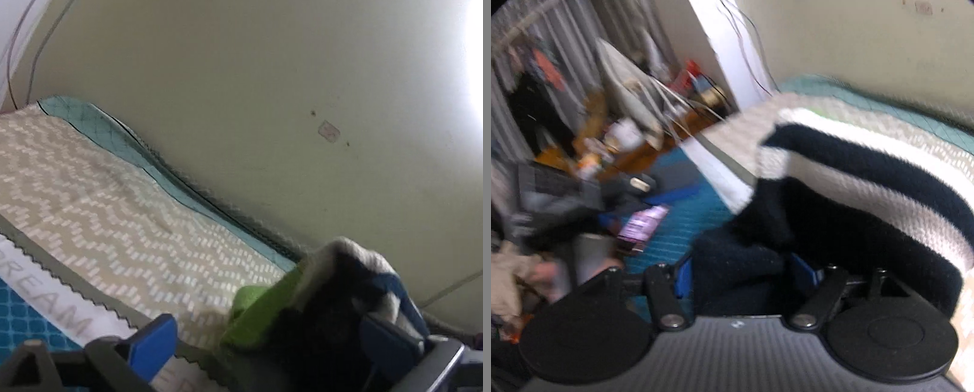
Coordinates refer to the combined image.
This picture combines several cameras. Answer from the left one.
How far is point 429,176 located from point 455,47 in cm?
27.1

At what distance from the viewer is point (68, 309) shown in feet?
0.662

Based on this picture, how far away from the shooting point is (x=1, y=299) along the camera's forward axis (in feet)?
0.557

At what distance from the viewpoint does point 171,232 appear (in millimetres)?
400

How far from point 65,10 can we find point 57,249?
52.1 centimetres

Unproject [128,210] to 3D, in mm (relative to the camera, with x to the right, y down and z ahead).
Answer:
(-128, 14, 383)

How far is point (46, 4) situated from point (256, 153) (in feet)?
1.614

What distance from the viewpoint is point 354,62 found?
560 millimetres

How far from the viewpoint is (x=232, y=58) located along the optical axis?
1.855ft

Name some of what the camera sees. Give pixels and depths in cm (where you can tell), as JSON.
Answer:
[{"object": "cream wall", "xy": [265, 55], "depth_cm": 56.2}, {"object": "bright green cloth", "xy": [256, 318]}, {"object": "beige patterned bed cover", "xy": [77, 196], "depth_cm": 33.7}]

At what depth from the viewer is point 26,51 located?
1.718 ft

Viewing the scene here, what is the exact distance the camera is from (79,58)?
1.837ft

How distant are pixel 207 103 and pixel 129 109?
14.1cm

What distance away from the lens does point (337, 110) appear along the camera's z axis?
22.78 inches

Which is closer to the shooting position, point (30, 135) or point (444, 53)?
point (30, 135)

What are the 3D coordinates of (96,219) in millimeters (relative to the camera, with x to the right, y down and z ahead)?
(-143, 19, 324)

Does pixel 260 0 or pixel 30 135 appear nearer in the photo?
pixel 30 135
